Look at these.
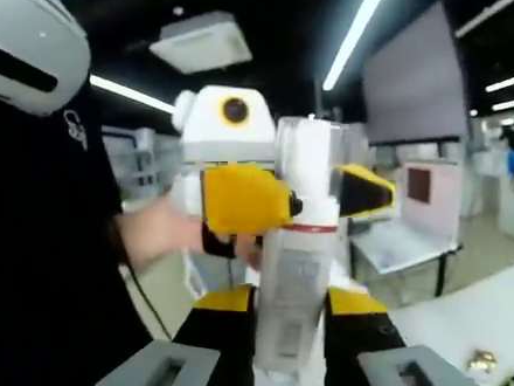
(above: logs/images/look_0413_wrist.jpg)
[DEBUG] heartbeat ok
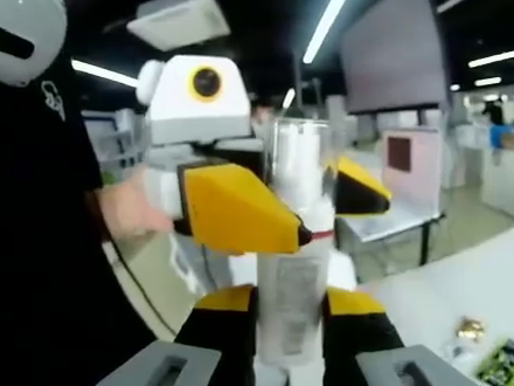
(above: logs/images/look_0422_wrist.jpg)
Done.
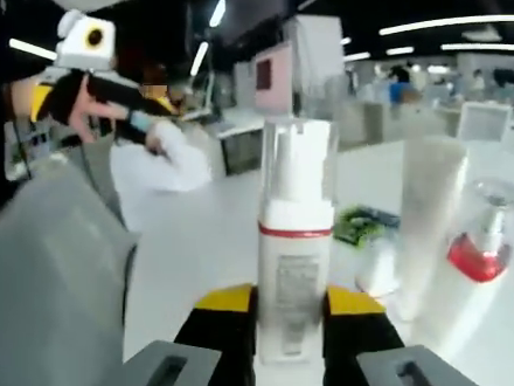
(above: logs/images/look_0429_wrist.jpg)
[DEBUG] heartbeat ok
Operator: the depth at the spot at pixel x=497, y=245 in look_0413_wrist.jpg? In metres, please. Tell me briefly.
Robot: Approximately 1.67m.
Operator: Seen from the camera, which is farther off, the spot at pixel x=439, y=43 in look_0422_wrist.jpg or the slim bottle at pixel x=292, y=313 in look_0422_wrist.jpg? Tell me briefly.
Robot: Probably the spot at pixel x=439, y=43 in look_0422_wrist.jpg.
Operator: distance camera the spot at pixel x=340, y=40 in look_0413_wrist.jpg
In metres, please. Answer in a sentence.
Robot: I'd say 2.67m.
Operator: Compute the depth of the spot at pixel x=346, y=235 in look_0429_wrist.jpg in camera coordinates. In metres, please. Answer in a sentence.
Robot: That's 0.36m.
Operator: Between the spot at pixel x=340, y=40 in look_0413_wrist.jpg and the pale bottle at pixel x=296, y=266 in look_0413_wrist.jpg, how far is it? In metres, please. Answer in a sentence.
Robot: It comes to 3.44m.
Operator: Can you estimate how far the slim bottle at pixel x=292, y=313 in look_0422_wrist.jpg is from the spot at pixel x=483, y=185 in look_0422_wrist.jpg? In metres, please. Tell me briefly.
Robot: 3.16m
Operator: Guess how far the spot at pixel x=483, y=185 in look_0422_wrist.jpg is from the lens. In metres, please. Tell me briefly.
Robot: Around 1.95m.
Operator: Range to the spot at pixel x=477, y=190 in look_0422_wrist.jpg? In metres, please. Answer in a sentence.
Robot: I'd say 2.37m.
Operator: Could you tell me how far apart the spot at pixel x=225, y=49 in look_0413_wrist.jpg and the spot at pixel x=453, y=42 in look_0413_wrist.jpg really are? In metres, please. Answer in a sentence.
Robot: It comes to 2.57m.
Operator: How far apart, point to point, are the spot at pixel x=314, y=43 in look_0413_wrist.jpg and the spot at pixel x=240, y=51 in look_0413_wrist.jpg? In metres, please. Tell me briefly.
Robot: Somewhere around 1.08m.
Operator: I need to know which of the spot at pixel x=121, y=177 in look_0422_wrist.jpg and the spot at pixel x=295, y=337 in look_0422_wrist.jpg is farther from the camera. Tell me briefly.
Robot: Probably the spot at pixel x=121, y=177 in look_0422_wrist.jpg.
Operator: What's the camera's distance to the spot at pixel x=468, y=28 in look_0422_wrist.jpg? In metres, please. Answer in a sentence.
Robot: I'd say 2.14m.
